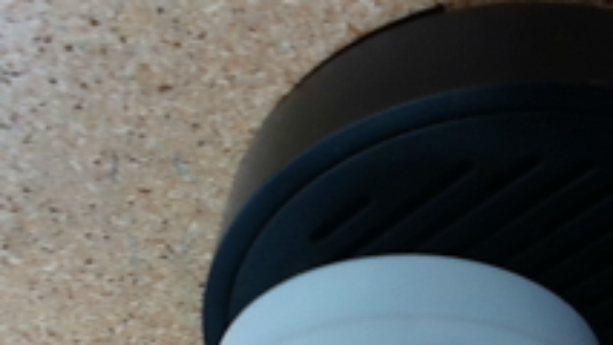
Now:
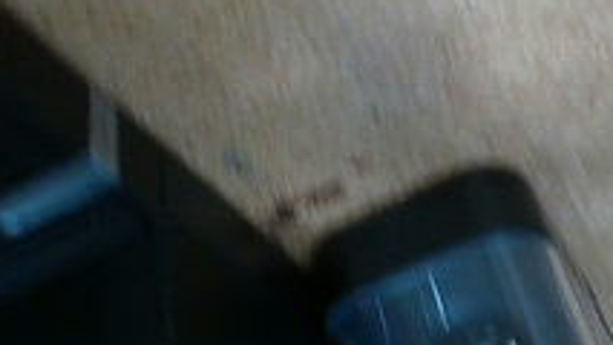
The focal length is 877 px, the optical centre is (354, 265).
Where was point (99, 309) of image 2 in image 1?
out of view
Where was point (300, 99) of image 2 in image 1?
out of view
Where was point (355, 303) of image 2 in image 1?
out of view
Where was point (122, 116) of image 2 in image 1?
out of view
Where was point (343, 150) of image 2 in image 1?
out of view
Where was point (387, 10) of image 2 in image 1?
out of view
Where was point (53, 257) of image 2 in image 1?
out of view
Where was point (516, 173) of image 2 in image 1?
out of view
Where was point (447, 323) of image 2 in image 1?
out of view
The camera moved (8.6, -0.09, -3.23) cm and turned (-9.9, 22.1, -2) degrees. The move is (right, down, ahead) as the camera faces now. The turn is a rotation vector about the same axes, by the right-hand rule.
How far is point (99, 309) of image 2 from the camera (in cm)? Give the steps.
Match in image 1: out of view, so can't triangulate
Estimated depth ~ 21.7 cm
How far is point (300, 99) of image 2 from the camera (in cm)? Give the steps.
Match in image 1: out of view, so can't triangulate
Estimated depth ~ 23.8 cm
